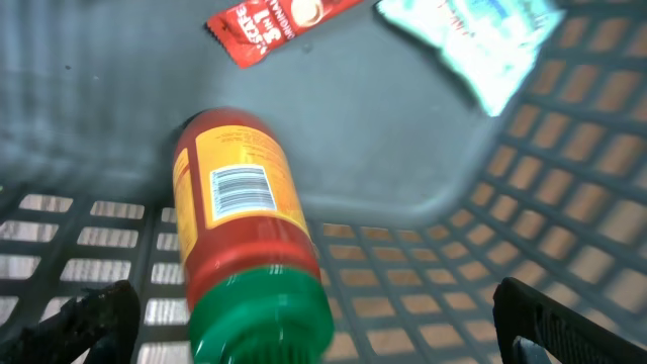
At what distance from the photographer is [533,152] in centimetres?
24.5

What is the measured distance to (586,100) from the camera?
0.716 ft

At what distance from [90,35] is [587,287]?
32.4cm

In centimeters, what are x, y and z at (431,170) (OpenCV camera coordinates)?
(9.0, -1.1, 27.7)

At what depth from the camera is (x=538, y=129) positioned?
9.57 inches

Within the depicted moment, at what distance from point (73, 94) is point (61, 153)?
0.036m

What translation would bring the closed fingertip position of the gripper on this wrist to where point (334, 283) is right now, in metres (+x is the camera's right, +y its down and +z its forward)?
(0.007, 0.028, 0.106)

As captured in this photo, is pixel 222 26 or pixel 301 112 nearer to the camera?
pixel 222 26

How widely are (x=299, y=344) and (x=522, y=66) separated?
242 mm

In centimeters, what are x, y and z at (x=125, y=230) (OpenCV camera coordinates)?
(-10.9, 2.6, 17.9)

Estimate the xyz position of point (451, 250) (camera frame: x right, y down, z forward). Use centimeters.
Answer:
(10.3, 5.5, 26.6)

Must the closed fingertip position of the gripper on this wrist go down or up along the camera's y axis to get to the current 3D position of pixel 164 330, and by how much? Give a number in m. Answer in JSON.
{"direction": "down", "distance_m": 0.030}

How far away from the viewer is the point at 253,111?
212 mm

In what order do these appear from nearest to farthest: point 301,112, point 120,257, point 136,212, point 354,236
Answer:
point 120,257
point 136,212
point 301,112
point 354,236

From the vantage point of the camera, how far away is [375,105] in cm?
23.5

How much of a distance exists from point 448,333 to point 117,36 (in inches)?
9.79

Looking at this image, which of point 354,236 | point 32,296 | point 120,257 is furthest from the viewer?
point 354,236

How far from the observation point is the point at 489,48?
21.7 centimetres

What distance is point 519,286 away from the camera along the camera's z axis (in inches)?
3.35

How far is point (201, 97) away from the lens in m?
0.198

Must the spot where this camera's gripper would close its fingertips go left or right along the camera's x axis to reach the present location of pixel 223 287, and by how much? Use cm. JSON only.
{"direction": "left", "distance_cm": 3.0}

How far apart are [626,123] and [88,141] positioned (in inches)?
12.78

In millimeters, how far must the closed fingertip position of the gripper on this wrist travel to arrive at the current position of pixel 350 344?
88

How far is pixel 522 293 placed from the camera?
0.081 metres

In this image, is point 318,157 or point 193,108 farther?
point 318,157

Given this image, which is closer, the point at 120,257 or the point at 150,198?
the point at 120,257

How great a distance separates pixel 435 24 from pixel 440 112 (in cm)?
7.3
